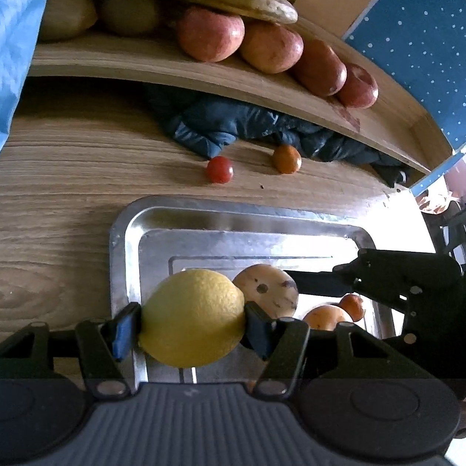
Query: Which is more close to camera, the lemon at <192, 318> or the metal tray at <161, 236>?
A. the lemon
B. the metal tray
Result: A.
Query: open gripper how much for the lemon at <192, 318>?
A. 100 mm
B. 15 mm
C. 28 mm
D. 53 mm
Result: D.
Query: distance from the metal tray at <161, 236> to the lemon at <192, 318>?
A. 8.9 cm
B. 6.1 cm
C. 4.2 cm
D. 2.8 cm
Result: A.
